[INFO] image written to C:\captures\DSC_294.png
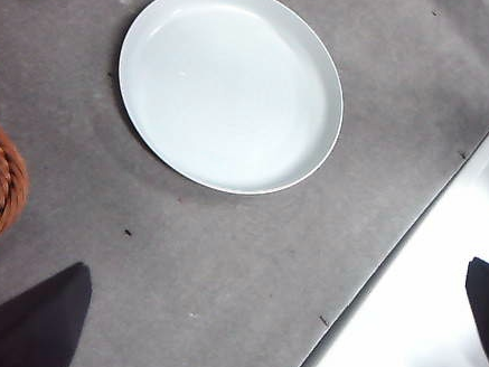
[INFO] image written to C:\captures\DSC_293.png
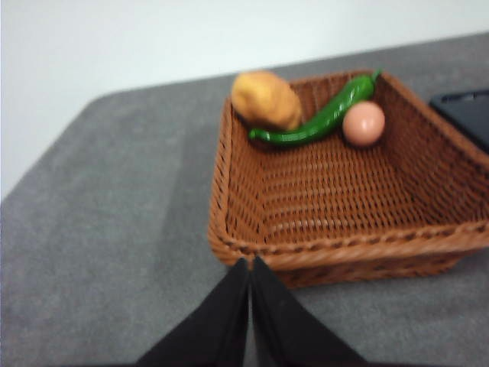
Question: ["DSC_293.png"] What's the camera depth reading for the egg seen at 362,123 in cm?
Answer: 35.1

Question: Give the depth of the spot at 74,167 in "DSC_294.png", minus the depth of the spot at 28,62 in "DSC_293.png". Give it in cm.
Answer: -29.1

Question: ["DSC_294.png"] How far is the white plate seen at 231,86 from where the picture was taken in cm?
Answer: 42.2

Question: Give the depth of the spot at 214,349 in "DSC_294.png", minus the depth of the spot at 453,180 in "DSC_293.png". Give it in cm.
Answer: 10.9

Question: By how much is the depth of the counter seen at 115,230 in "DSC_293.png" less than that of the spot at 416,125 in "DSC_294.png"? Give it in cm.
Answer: 14.1

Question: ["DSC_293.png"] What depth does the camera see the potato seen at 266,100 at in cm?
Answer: 35.4

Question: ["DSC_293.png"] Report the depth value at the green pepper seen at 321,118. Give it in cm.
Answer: 38.8

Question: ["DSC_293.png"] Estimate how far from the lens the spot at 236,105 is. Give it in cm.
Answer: 36.9

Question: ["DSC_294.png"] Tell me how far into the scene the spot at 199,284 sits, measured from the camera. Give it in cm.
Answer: 37.2

